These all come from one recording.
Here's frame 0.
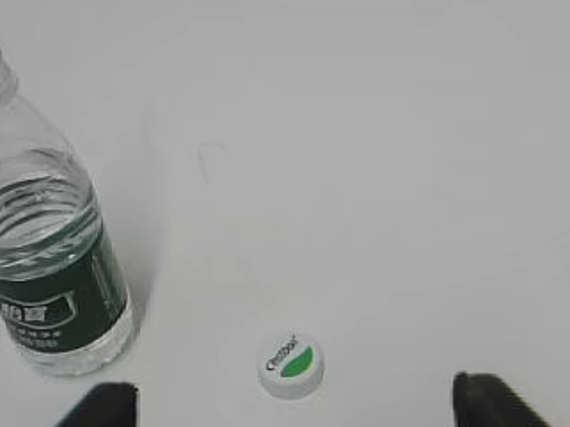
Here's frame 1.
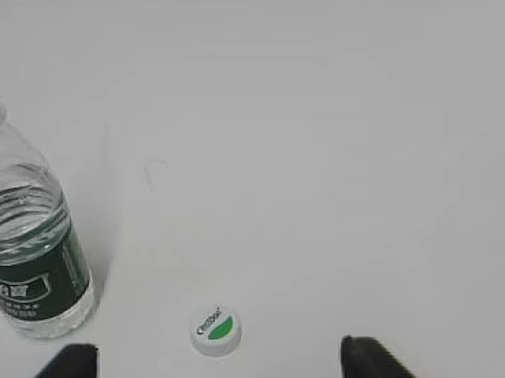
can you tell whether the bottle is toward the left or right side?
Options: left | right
left
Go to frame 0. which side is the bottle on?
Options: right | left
left
